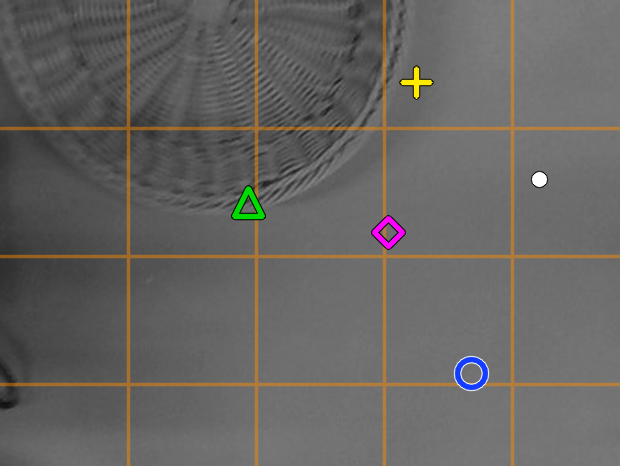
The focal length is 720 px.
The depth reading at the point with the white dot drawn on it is 58.8 cm.
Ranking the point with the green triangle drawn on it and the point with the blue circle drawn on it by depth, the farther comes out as the point with the blue circle drawn on it.
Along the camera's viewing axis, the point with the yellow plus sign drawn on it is 56.5 cm out.
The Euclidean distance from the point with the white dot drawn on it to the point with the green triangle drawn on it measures 23.9 cm.
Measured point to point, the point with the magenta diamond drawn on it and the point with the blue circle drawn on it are 15.6 cm apart.
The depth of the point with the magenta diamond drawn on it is 60.5 cm.
